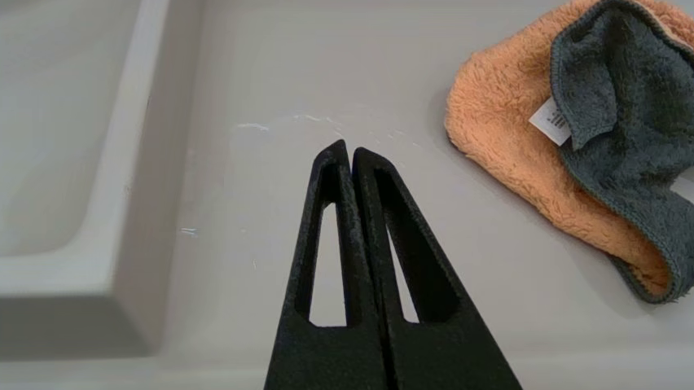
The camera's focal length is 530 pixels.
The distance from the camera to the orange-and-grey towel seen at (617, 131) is 10 inches.
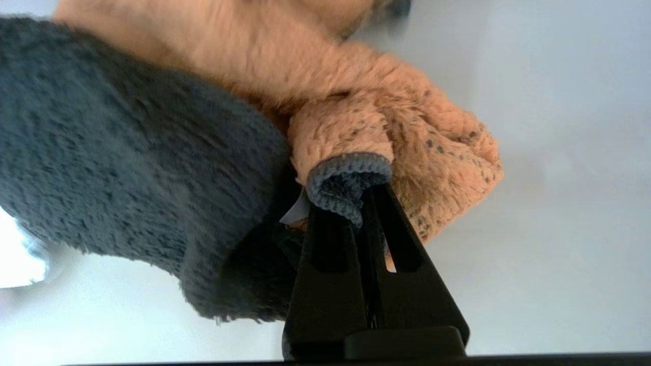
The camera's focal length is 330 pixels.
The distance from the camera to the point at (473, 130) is 5 inches.
